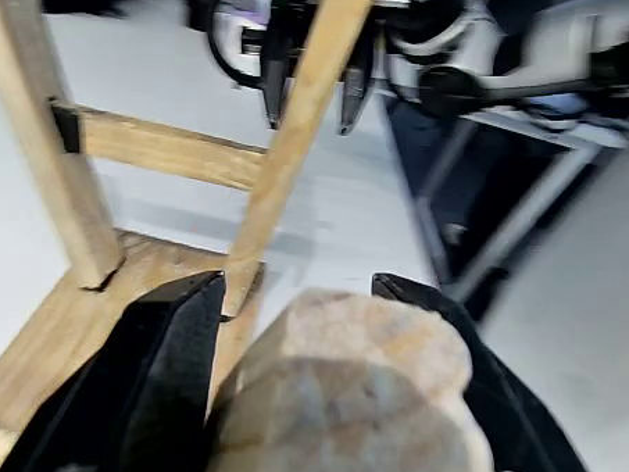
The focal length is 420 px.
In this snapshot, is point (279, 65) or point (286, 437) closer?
point (286, 437)

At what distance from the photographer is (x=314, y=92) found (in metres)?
0.212

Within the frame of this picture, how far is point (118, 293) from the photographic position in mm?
311

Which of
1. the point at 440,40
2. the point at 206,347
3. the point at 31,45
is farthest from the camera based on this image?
the point at 440,40

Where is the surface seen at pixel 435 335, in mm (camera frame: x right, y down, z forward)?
(19, 15, 64)

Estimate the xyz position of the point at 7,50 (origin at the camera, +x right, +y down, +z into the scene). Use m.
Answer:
(-0.136, -0.082, 0.191)

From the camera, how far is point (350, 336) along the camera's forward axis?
64 millimetres

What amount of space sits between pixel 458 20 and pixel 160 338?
14.37 inches

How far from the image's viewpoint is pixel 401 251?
1.581ft

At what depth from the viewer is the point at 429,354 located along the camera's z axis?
6.2 cm

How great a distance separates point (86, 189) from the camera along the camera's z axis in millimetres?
267

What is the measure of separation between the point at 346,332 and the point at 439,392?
0.63 inches

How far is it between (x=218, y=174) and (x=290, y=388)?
0.200 metres

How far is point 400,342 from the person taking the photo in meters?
0.063

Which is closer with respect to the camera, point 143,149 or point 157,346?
point 157,346

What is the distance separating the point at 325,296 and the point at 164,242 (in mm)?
323

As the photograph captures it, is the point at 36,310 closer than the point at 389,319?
No

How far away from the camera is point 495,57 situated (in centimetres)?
36.0

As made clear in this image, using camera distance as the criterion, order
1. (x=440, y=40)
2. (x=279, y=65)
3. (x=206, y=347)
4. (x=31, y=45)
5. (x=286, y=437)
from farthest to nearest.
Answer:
(x=440, y=40) > (x=279, y=65) > (x=31, y=45) > (x=206, y=347) > (x=286, y=437)

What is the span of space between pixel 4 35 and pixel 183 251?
205mm

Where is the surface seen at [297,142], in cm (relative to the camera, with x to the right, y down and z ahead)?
(-0.9, -5.0, 22.9)

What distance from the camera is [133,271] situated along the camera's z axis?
0.331m
